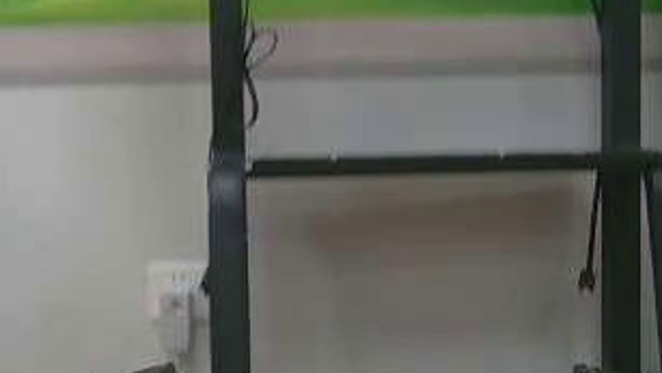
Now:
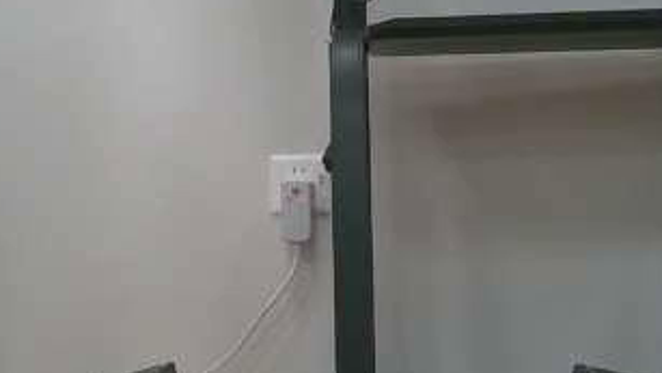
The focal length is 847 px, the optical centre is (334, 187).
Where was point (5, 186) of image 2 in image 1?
out of view
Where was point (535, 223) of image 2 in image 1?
[407, 328]
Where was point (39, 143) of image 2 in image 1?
out of view
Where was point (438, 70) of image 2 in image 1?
[314, 181]
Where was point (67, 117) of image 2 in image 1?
out of view
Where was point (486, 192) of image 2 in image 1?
[360, 300]
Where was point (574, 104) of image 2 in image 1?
[443, 216]
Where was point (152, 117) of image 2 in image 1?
[25, 225]
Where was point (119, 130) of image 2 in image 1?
out of view
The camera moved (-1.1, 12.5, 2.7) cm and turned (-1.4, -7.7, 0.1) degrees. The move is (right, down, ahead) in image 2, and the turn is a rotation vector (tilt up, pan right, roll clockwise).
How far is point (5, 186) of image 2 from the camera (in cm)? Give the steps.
Same point in image 1: out of view, so can't triangulate
Estimated depth: about 125.4 cm
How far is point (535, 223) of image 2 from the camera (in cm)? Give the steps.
Same point in image 1: (407, 328)
Lens distortion: small
With the camera's turn undone = (407, 328) rotated by (1.4, 7.7, -0.1) degrees = (523, 309)
Disparity in y = 309 - 223 = 86 px
Pixels from centre = 309 - 187 = 122 px
Depth = (focal length * move down - pixels from centre * move ahead) / disparity = (847 * 12.5 - 122 * 2.7) / 86 = (10587.5 - 329.4) / 86 = 10258.1 / 86 = 119.3 cm
